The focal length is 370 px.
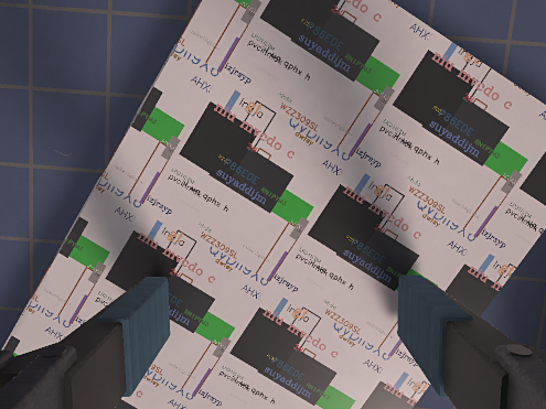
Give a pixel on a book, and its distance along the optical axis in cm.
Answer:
(302, 205), 13.8 cm

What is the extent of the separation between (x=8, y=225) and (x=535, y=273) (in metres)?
0.226

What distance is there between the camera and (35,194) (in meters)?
0.158

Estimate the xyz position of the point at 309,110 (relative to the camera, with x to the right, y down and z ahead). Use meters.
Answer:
(0.013, -0.034, 0.133)

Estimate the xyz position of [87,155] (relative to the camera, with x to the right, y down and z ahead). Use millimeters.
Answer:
(-77, -20, 155)

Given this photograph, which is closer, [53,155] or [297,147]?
[297,147]

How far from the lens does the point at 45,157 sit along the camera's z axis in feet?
0.510

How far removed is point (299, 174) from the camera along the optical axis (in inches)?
5.36

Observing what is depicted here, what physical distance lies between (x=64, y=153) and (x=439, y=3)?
0.534ft

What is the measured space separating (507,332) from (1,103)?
0.235 m

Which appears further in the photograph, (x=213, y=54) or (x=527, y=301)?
(x=527, y=301)

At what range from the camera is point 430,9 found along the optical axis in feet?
0.479

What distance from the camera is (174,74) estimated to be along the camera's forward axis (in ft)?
0.436

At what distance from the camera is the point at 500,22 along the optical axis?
0.146 metres

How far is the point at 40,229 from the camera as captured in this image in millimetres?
159

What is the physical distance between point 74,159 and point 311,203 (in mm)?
101

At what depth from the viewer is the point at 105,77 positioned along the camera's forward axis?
15.1 centimetres

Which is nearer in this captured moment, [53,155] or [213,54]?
[213,54]
